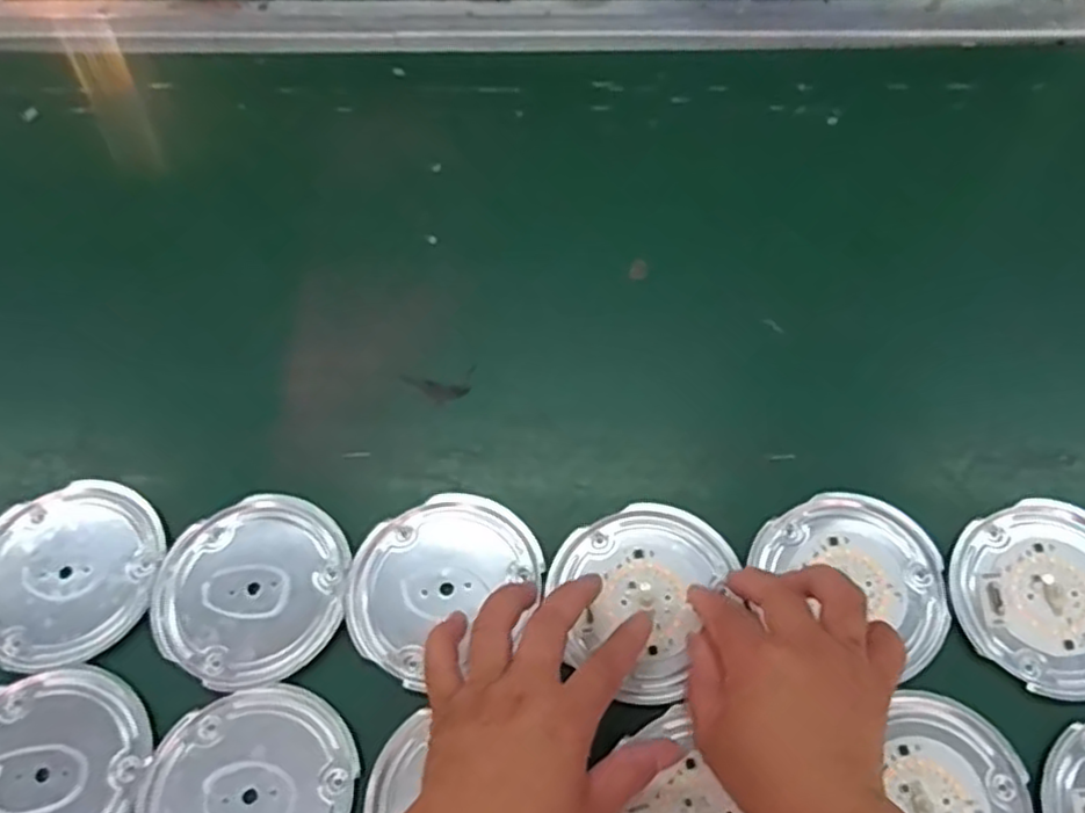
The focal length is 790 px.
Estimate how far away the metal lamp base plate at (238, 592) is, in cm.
43.6
